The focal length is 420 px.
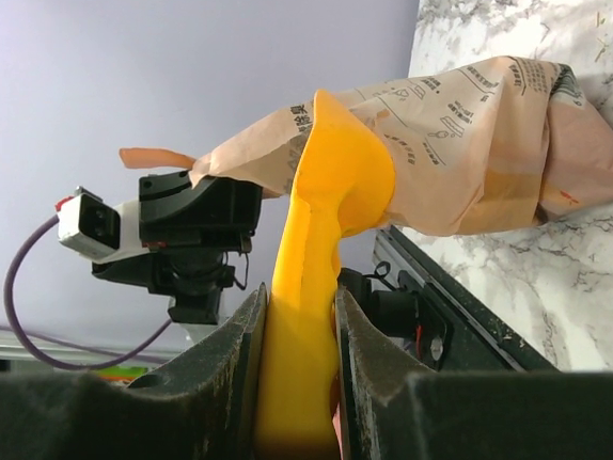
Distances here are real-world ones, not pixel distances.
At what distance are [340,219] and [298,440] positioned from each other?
0.101 metres

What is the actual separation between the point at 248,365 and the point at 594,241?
0.274m

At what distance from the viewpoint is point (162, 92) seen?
0.753m

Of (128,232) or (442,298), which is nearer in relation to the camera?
(128,232)

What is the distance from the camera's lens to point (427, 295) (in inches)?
21.43

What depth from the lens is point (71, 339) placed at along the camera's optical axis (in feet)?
2.769

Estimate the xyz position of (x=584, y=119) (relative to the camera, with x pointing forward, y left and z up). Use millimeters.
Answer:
(254, -173, 69)

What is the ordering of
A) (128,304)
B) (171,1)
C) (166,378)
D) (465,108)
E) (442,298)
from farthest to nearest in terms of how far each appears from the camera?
(128,304)
(171,1)
(442,298)
(465,108)
(166,378)

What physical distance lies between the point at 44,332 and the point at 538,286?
88.7cm

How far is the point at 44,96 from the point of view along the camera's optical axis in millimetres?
741

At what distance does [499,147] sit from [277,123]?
13.9cm

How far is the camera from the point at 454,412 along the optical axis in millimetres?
31

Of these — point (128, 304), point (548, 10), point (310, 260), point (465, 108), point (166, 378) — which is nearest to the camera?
point (166, 378)

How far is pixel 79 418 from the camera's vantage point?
0.117ft

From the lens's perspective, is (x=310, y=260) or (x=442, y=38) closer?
(x=310, y=260)

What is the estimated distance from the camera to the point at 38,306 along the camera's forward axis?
2.704ft

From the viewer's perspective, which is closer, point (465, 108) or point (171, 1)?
point (465, 108)

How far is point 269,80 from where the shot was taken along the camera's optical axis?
2.497ft

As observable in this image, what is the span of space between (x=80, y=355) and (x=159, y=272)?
521 millimetres

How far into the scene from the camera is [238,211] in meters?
0.368

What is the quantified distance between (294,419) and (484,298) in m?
0.355

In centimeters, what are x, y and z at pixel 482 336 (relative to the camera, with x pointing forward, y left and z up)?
(40.8, -17.5, -10.7)

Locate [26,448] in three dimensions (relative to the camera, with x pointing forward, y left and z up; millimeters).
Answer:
(31, 21, -16)
